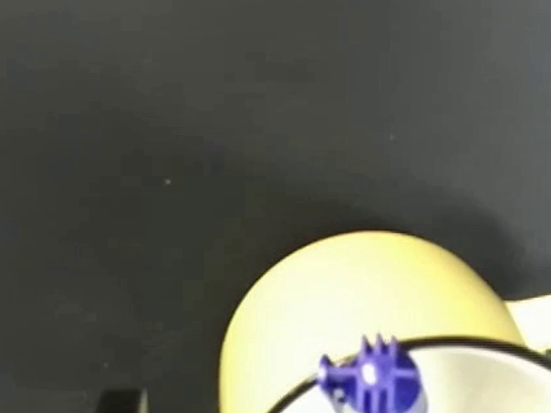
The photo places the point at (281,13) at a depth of 25.8 cm.
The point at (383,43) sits 26.3 cm from the camera.
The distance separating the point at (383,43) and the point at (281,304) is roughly 7.6 cm.
